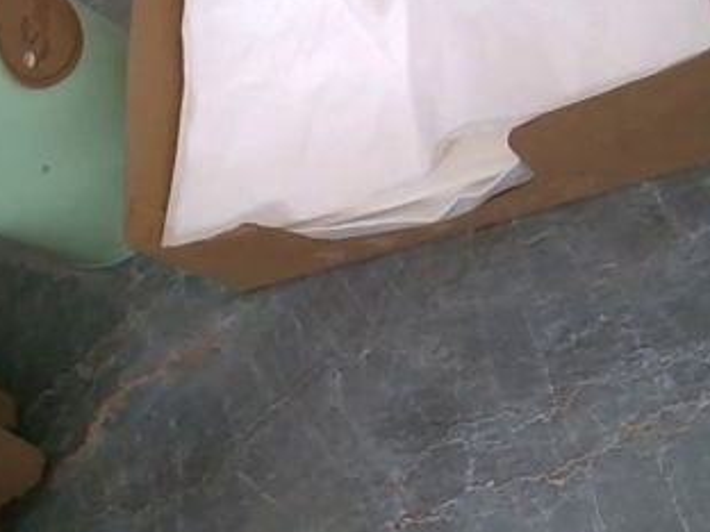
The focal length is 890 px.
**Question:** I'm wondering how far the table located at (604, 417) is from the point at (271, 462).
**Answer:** 12.6 cm.

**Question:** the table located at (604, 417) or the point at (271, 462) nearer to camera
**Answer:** The table located at (604, 417).

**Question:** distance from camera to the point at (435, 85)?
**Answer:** 26.6 cm.

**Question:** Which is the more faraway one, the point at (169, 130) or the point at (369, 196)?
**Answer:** The point at (169, 130).

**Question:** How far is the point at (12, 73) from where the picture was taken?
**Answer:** 32.5 cm.

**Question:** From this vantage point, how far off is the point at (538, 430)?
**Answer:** 26.8 cm.

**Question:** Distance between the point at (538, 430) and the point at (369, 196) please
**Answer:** 8.9 cm.

